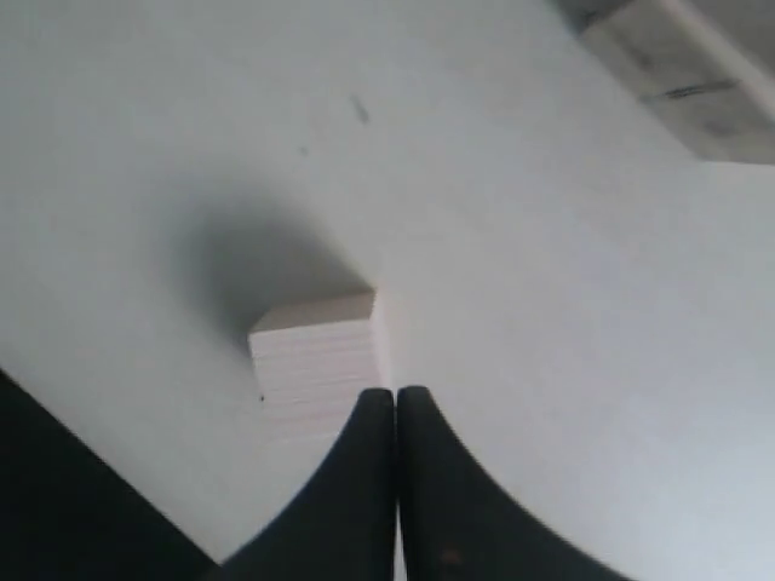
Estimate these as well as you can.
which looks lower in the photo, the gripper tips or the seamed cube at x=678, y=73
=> The gripper tips.
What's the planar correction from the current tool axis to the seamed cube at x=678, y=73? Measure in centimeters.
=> Right 10.3 cm, up 6.4 cm.
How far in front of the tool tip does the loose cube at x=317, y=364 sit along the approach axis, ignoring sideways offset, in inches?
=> Around 4.2 in.
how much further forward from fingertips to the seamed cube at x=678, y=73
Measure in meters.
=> Around 0.120 m.
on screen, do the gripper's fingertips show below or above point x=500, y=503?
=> Above.
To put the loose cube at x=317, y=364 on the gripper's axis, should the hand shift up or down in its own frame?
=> Down.
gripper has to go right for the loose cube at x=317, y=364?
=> Nope.
